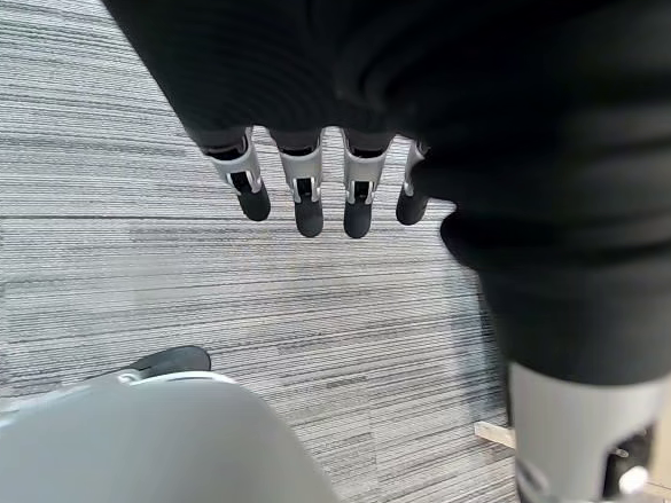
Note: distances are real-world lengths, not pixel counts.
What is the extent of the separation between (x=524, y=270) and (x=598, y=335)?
0.056 ft

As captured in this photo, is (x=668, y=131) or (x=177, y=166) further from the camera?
(x=177, y=166)

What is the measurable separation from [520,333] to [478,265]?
0.055ft

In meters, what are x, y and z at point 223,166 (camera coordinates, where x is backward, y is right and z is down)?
(-0.136, -0.042, -0.031)

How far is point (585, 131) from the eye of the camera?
0.049 metres

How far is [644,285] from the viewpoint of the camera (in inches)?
2.17

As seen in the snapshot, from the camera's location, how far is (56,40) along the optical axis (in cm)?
55.0

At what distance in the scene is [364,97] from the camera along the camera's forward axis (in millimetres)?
68

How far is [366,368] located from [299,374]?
0.122 m

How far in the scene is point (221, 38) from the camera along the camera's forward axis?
6.7 centimetres

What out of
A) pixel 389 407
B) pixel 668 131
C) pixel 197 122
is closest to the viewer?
pixel 668 131

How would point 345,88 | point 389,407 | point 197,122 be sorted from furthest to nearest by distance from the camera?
point 389,407 → point 197,122 → point 345,88

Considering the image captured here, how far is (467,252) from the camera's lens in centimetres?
7.0

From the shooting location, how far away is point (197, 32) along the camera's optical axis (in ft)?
0.218

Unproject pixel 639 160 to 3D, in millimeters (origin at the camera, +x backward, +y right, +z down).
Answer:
(-49, 41, -12)

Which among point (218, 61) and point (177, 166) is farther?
point (177, 166)

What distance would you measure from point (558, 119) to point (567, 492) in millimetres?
85

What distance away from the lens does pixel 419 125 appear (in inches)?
2.47

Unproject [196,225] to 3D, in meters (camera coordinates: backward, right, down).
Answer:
(-0.564, -0.217, -0.040)

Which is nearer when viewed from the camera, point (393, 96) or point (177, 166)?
point (393, 96)

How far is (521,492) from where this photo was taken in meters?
0.095

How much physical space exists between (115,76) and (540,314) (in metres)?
0.687
